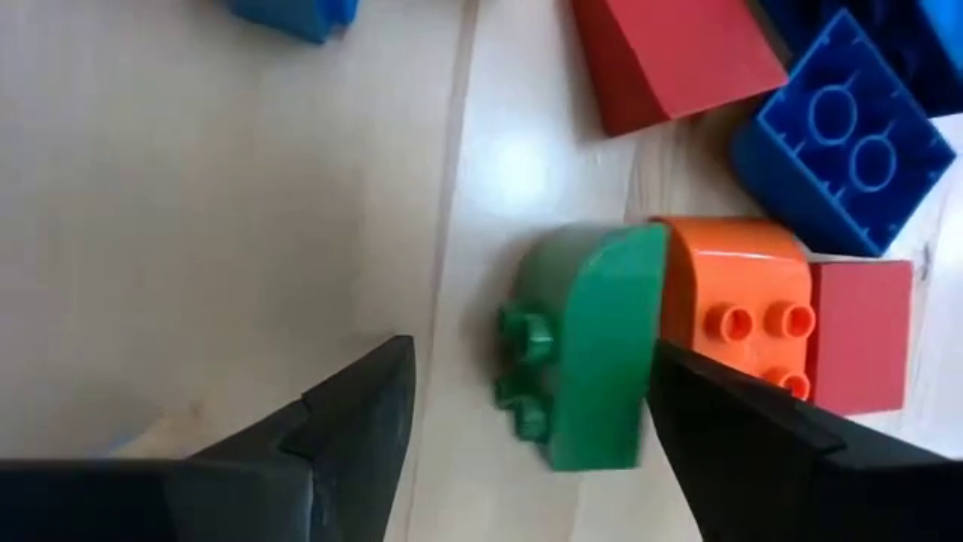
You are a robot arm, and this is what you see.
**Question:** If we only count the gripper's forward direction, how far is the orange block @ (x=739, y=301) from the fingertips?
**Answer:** ~5 mm

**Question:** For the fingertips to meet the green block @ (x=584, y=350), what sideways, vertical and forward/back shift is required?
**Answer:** 7 mm right, 10 mm up and 15 mm back

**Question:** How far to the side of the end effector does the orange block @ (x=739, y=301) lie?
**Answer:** 46 mm right

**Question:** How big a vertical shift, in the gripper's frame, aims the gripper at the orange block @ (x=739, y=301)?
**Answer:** 11 mm up

